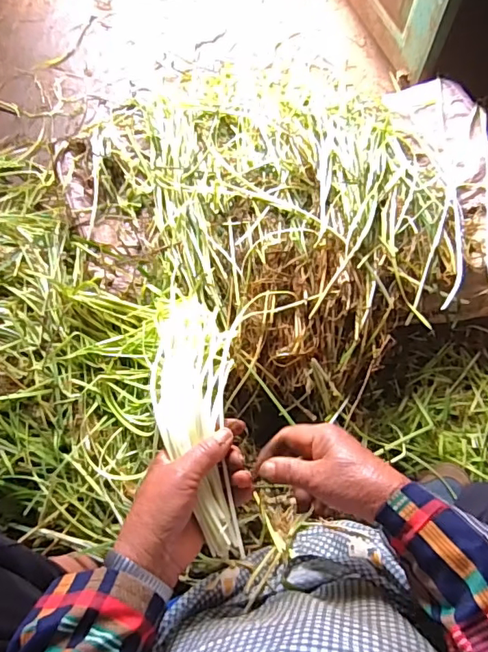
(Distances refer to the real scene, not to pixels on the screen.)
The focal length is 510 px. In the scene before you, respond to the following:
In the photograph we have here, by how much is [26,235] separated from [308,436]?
0.635 meters

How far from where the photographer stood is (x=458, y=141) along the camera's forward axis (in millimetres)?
862

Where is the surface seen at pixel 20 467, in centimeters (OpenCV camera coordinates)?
(-28.6, 18.1, 64.9)

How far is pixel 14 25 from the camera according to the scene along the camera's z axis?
1178mm

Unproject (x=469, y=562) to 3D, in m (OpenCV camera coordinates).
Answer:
(0.158, 0.166, 0.357)

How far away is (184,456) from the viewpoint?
0.429 meters

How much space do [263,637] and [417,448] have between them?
506 mm

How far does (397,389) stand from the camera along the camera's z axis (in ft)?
2.704

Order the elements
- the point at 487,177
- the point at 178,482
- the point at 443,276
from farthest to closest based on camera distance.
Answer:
the point at 487,177
the point at 443,276
the point at 178,482

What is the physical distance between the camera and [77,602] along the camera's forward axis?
0.367 m

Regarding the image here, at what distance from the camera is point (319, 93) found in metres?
0.882

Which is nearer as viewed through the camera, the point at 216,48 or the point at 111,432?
the point at 111,432

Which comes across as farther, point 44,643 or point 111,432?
point 111,432

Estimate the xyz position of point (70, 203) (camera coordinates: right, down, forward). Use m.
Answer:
(-0.267, -0.189, 0.782)

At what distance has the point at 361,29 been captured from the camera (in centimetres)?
114.5

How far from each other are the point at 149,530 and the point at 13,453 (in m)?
0.337

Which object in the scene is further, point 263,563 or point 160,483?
point 263,563

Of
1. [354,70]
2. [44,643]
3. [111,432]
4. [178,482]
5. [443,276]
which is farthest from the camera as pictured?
[354,70]

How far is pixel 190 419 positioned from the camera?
459 mm

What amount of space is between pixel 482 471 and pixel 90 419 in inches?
23.24

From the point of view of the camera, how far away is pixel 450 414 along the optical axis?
81.1 centimetres

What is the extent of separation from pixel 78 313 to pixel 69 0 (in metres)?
0.906

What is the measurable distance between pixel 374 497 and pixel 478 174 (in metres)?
0.647
